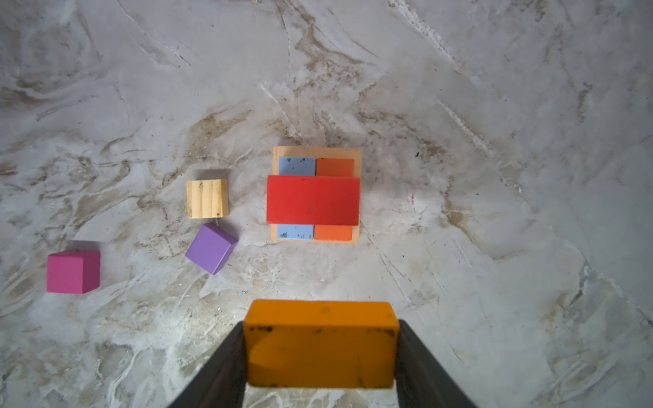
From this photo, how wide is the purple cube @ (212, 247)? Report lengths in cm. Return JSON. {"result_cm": 3.1}
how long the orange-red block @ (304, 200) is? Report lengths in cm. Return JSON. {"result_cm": 5.9}
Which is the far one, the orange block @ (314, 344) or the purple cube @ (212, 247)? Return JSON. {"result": "purple cube"}
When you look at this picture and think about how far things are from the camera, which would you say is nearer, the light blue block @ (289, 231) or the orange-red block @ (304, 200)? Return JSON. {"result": "orange-red block"}
